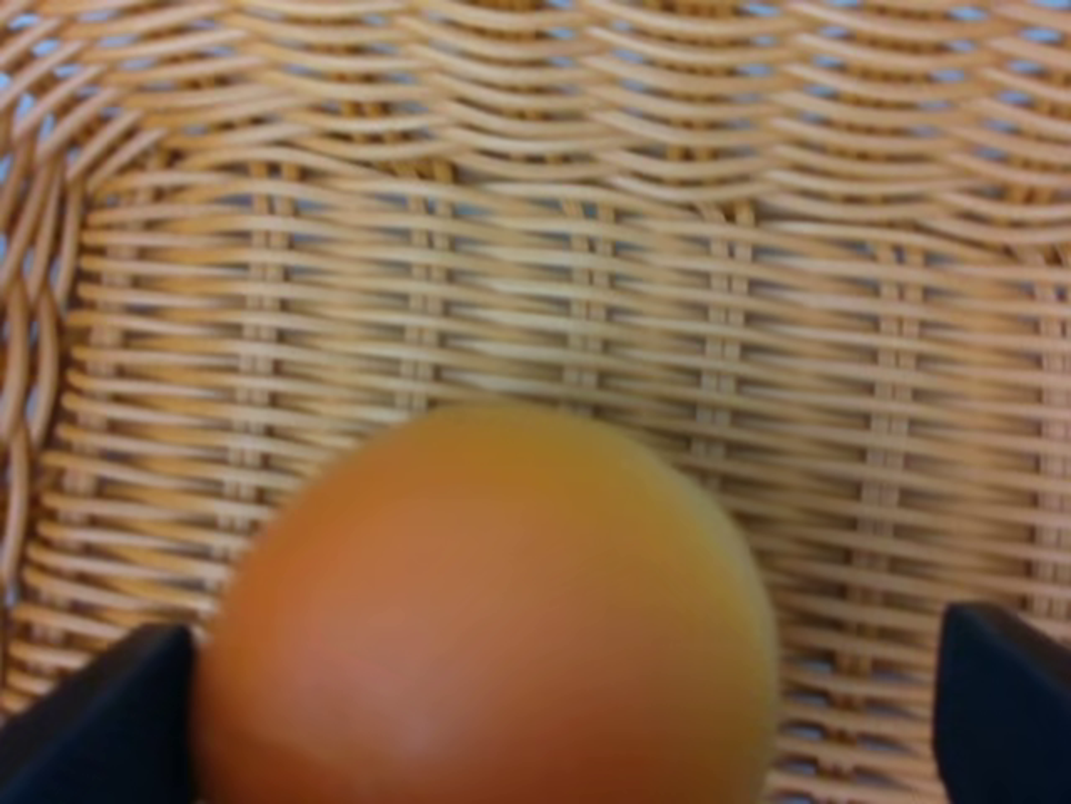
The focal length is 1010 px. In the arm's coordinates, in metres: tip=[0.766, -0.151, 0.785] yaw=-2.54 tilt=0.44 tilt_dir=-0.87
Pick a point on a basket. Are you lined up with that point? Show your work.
Basket: pixel (670, 253)
Spot straight below the gripper: (572, 668)
Gap right in the image ~ 0.018 m
Gap up in the image ~ 0.059 m
Image right, in the arm's axes = (cos(yaw), sin(yaw)) = (cos(-2.54), sin(-2.54)) = (-0.824, -0.566)
Image up, in the arm's axes = (-sin(yaw), cos(yaw)) = (0.566, -0.824)
Move = gap right * image right + gap up * image up = 0.018 * (-0.824, -0.566) + 0.059 * (0.566, -0.824) = (0.019, -0.059) m
Target = tip + move = (0.766, -0.151) + (0.019, -0.059) = (0.785, -0.210) m
Length of the move = sqrt(0.019**2 + (-0.059)**2) = 0.062 m
Lined up (within 0.02 m)? 0.062 >= 0.02, so no
